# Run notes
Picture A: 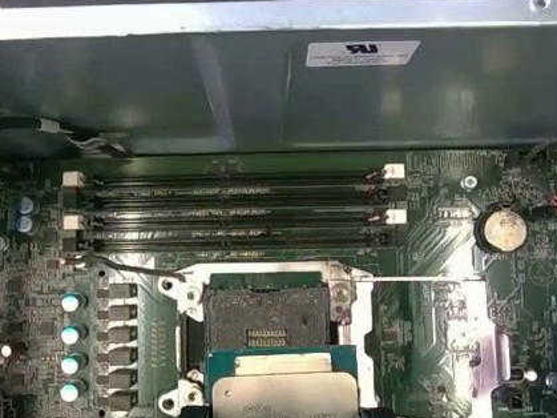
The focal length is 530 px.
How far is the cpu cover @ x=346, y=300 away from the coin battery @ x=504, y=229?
82 mm
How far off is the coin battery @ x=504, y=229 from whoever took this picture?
252 mm
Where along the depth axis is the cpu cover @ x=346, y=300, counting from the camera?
244 mm
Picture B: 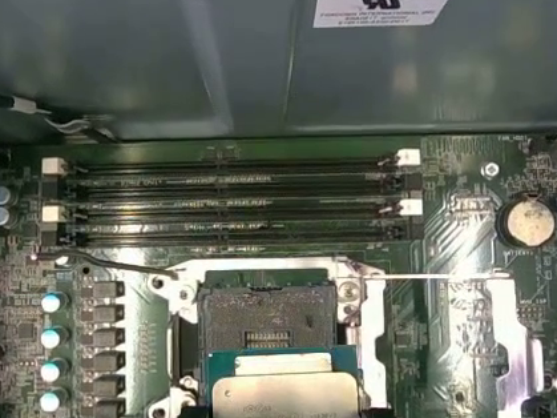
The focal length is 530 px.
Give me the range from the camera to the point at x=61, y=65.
157 mm
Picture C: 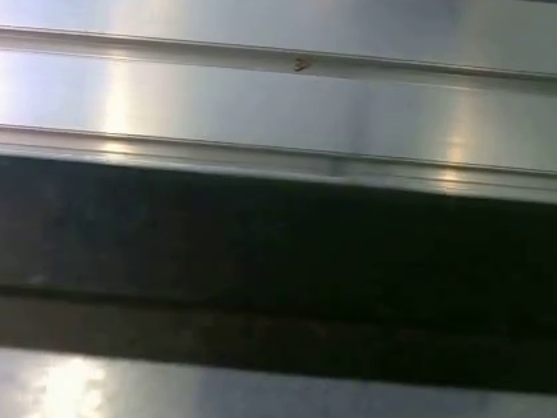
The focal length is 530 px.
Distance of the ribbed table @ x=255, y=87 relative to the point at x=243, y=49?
16 mm
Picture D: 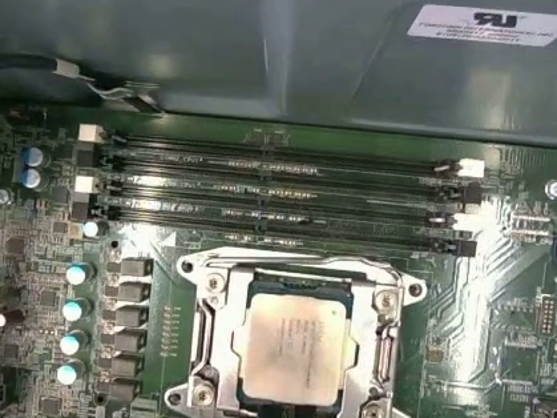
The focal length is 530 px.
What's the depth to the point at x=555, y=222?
219 mm
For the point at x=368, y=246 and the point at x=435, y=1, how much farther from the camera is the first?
116 mm
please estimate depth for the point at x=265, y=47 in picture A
143 mm
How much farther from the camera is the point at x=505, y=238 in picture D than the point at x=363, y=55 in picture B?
64 mm
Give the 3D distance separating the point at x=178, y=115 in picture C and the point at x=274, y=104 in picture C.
38 mm
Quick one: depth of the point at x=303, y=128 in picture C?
213 mm
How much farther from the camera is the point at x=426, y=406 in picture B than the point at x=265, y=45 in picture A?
82 mm
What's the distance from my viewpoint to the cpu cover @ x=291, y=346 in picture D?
209 mm
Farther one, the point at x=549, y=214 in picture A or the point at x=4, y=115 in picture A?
the point at x=549, y=214 in picture A
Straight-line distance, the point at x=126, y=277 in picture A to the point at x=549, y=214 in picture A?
203 mm
